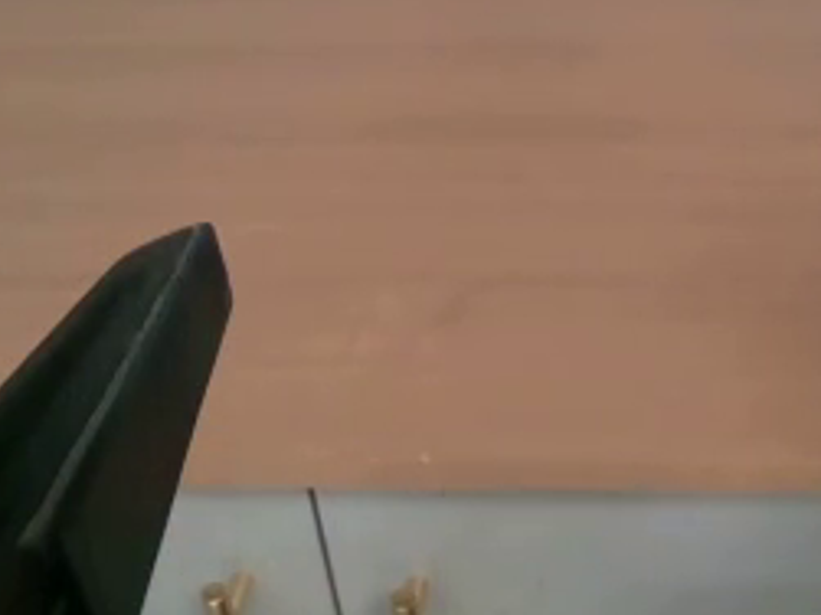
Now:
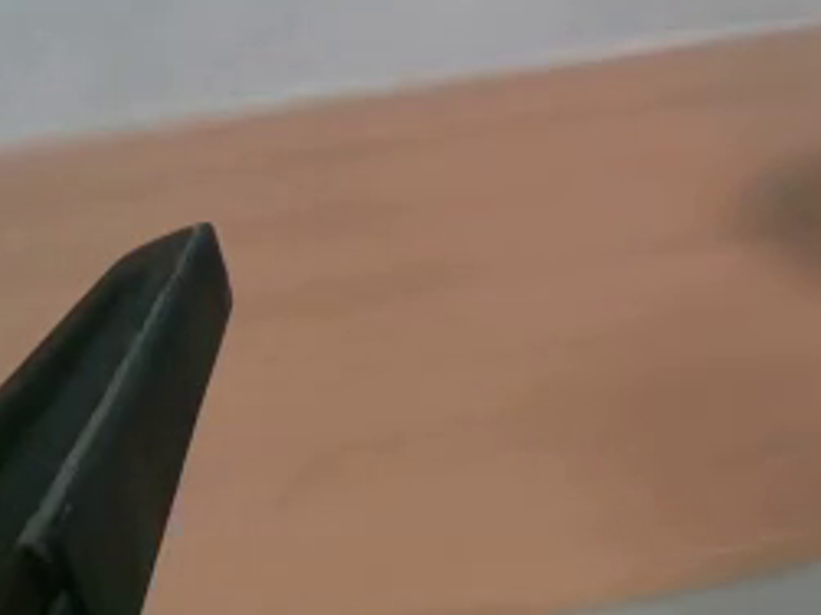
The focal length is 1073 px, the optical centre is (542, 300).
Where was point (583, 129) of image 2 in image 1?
[802, 2]
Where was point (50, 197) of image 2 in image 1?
out of view
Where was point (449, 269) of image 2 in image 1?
[638, 121]
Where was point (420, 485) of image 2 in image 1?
[575, 330]
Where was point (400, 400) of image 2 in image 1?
[567, 242]
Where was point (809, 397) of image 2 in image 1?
out of view
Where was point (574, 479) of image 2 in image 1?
[739, 354]
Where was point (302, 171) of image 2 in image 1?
[499, 1]
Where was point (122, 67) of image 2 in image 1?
out of view
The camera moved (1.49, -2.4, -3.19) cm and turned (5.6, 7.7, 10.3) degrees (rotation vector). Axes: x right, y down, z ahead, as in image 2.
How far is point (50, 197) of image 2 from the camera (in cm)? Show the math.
Same point in image 1: out of view, so can't triangulate
Depth ≈ 79.0 cm
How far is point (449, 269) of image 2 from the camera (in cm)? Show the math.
Same point in image 1: (638, 121)
Lens distortion: small
Without the rotation = (638, 121) rotated by (-5.6, -7.7, -10.3) degrees = (470, 226)
Shift in y = 226 − 269 = -43 px
Pixels from centre = 226 − 300 = -74 px
Depth = (focal length × move down − pixels from centre × move ahead) ÷ shift = (1073 × (-2.4) − (-74) × (-3.19)) ÷ (-43) = (-2575.2 − 236.06) ÷ (-43) = -2811.26 ÷ (-43) = 65.4 cm
